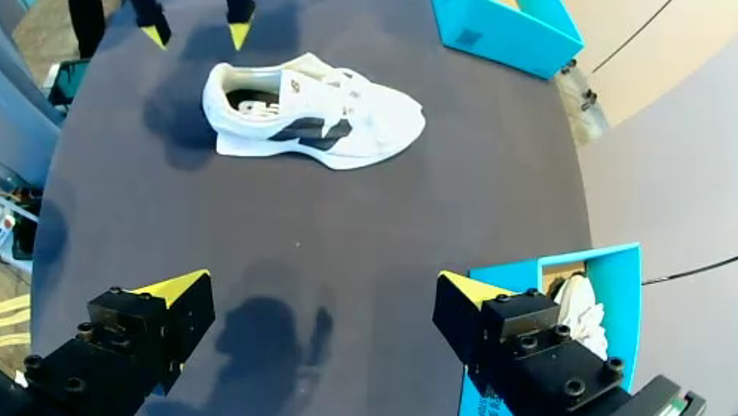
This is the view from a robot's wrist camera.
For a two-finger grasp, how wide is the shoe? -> 12.3 cm
